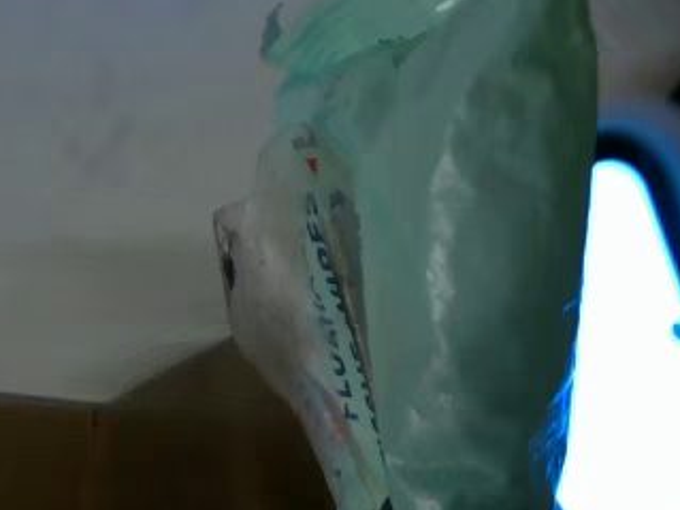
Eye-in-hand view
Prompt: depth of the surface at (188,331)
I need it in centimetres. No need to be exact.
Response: 49 centimetres

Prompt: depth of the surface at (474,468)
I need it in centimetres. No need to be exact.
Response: 7 centimetres

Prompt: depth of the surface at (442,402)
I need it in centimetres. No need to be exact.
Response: 7 centimetres

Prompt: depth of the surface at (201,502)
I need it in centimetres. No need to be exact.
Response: 50 centimetres

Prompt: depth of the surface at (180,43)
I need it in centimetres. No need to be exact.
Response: 21 centimetres

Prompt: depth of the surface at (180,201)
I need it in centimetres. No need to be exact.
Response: 30 centimetres

